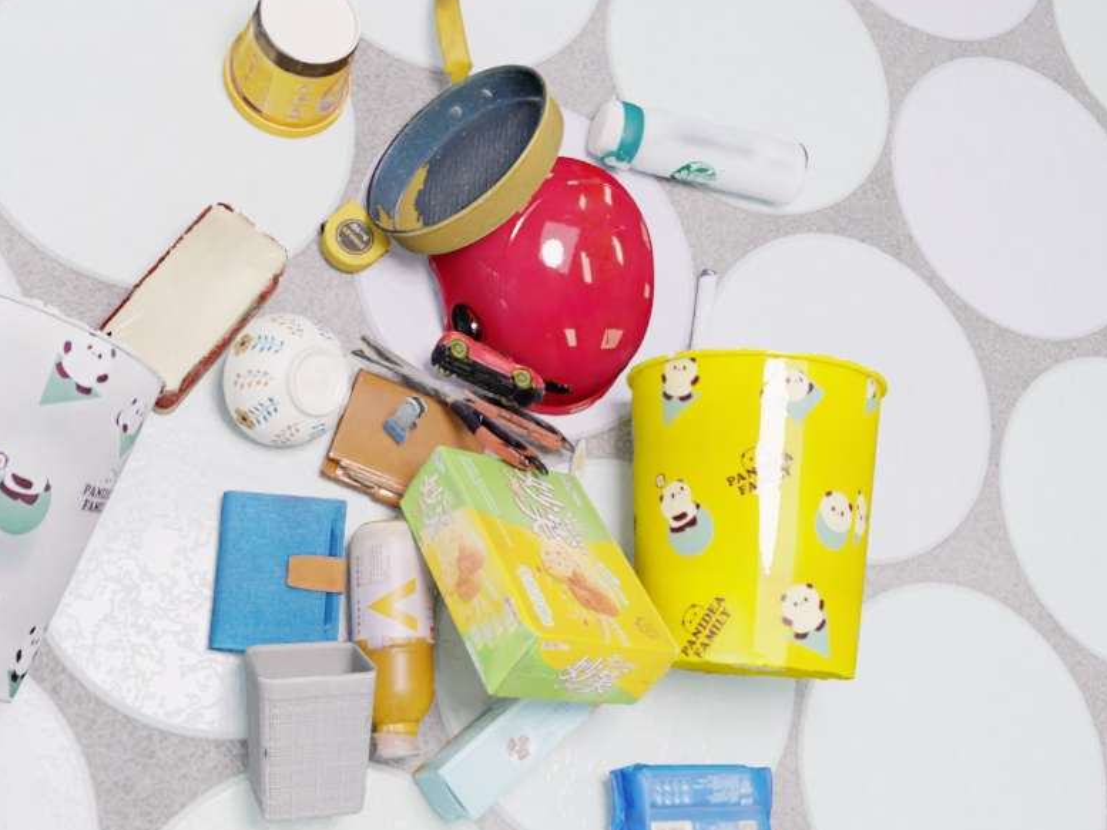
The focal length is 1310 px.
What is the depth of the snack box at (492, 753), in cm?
107.9
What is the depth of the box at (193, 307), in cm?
109.5
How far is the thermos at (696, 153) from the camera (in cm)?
133.0
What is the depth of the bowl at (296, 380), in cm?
109.3
